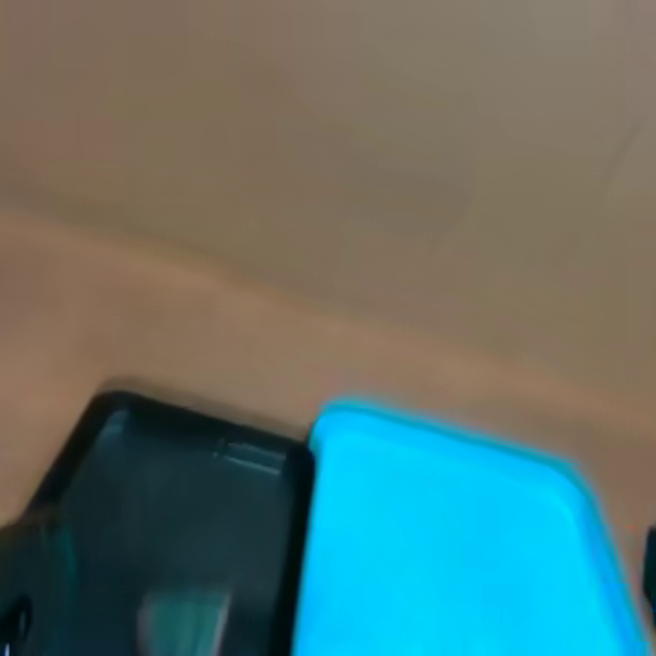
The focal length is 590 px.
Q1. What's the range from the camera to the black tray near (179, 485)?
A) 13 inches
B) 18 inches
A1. B

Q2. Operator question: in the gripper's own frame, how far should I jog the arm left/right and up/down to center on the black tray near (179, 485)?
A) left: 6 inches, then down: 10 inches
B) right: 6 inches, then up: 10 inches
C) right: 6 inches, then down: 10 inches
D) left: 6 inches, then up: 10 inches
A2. A

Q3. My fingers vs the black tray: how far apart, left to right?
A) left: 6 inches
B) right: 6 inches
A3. A

